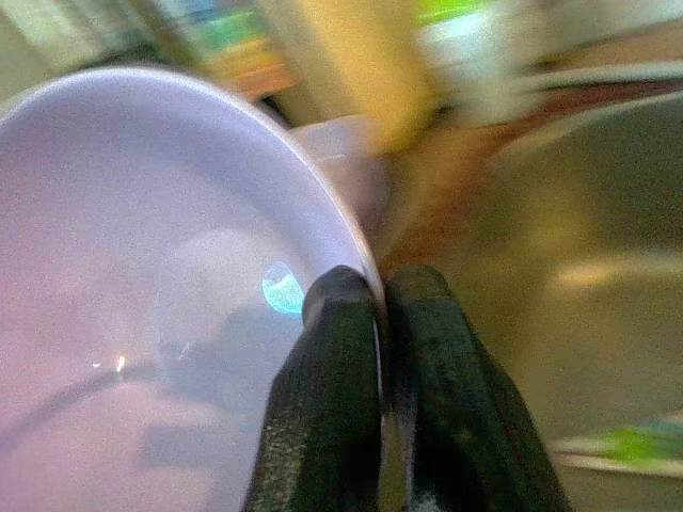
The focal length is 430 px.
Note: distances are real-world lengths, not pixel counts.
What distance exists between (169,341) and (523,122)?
0.273 metres

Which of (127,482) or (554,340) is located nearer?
(127,482)

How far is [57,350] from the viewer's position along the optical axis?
135 mm

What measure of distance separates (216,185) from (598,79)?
277mm

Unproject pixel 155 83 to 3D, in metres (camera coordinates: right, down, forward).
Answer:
(-0.040, -0.037, 0.093)

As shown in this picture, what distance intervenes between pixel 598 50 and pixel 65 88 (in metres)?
0.348

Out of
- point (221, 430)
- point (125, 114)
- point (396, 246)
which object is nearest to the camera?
point (125, 114)

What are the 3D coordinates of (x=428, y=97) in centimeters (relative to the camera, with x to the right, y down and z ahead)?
(7.5, -13.3, 36.8)

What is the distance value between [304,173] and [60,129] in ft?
0.218

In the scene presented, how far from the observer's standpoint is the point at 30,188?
4.69 inches

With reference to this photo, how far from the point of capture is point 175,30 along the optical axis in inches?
12.20

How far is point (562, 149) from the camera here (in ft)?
0.953

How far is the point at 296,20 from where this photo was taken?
26.6 centimetres

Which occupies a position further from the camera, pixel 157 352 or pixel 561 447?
pixel 561 447

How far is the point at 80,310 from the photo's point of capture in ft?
0.441

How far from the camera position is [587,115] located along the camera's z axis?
27.6 cm

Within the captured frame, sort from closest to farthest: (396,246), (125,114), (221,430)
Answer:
(125,114) → (221,430) → (396,246)

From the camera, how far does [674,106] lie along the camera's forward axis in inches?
9.76

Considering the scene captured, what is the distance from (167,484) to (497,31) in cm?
30.5

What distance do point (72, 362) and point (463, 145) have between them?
0.273m

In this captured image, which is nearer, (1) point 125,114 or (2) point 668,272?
(1) point 125,114

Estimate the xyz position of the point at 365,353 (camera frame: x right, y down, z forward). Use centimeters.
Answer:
(0.4, 1.6, 6.6)

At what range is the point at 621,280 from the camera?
1.071 ft
